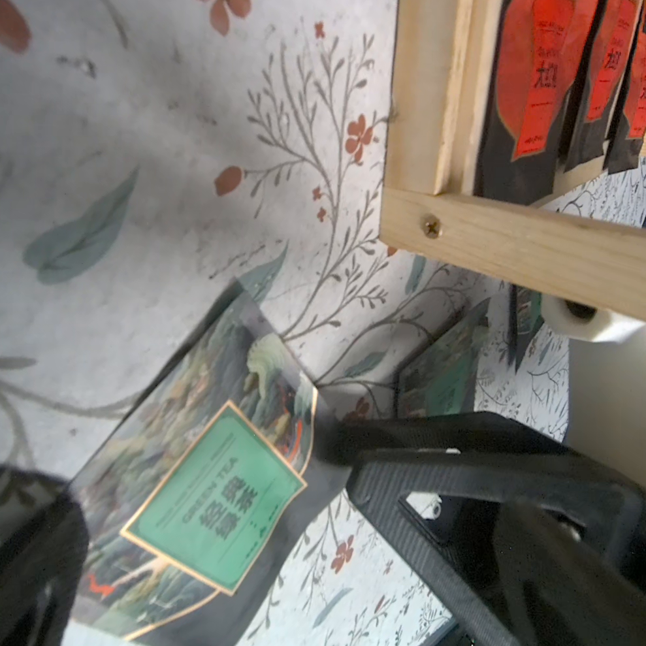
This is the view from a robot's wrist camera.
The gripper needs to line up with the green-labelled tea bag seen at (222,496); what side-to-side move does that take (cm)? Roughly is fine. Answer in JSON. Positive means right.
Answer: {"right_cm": -2}
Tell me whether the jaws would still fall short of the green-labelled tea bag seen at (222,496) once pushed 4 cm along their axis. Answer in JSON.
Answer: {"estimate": false}
